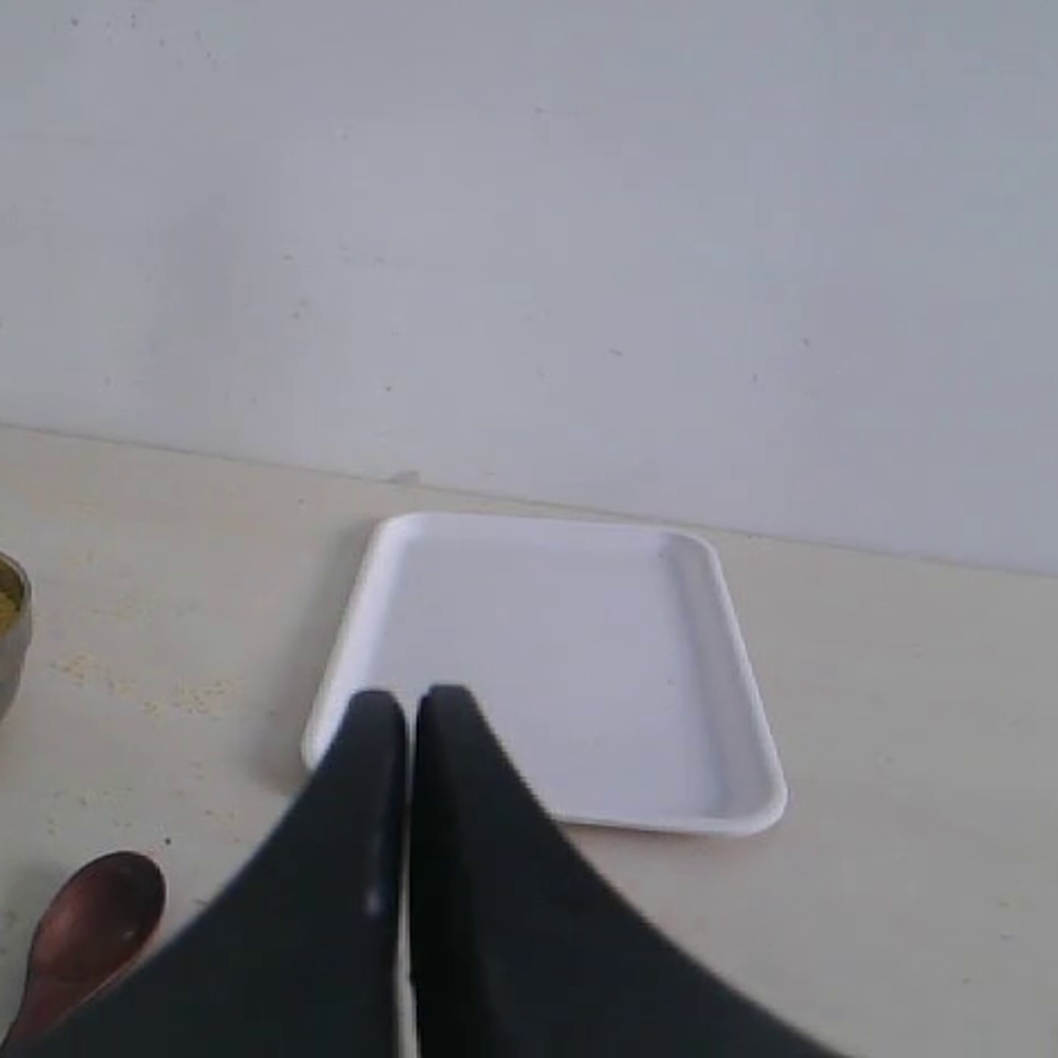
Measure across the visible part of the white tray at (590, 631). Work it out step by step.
Actual size ≈ 19.7 cm
Edge pixels: (335, 649), (754, 687)
Size in the image = sqrt((754 - 335)^2 + (687 - 649)^2) = 421 px
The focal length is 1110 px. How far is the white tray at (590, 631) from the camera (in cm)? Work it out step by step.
Depth = focal length * actual size / size in the image = 1110 * 19.7 / 421 = 51.9 cm
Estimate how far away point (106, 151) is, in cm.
69.7
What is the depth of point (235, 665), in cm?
53.6
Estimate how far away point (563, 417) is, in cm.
69.0
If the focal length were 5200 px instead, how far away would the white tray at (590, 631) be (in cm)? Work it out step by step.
Depth = focal length * actual size / size in the image = 5200 * 19.7 / 421 = 243.3 cm
